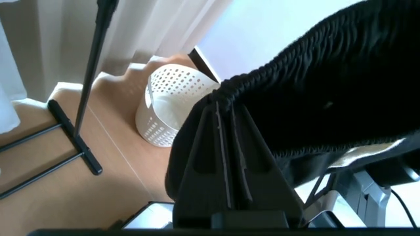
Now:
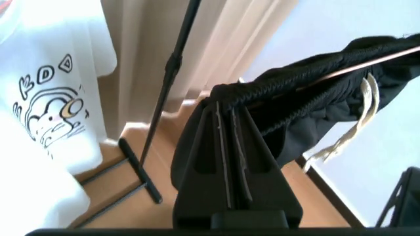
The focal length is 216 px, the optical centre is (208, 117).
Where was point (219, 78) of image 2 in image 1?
[173, 43]
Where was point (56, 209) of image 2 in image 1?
out of view
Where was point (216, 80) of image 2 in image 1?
[170, 46]
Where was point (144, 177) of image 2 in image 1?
[81, 145]
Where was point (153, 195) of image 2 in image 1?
[92, 165]
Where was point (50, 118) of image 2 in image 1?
out of view
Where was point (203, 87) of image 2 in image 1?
[154, 51]
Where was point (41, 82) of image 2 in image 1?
out of view
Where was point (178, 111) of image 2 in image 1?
[125, 74]
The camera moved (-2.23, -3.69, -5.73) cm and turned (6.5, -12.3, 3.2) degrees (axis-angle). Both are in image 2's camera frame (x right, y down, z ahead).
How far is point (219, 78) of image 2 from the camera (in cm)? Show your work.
Same point in image 1: (173, 43)
Lens distortion: small
With the camera's turn undone = (173, 43) rotated by (-6.5, 12.3, -3.2) degrees = (217, 71)
Parallax in y = 71 - 78 = -7 px, too small to triangulate
Depth ≈ 146.1 cm
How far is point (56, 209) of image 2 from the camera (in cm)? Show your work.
Same point in image 1: out of view, so can't triangulate
Depth ≈ 51.5 cm
